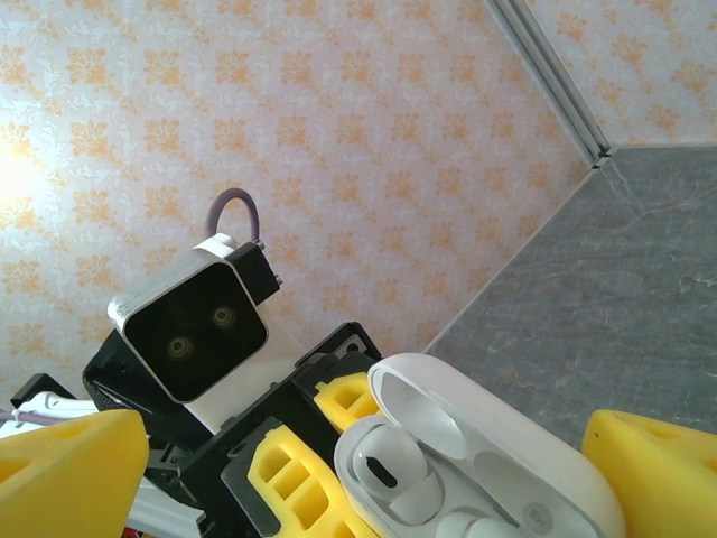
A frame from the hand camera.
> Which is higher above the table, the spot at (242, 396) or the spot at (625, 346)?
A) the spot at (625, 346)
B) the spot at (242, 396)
B)
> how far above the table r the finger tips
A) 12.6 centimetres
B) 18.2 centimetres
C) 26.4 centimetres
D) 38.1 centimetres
D)
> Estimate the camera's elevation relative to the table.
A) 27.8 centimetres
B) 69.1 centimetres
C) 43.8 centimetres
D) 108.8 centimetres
C)
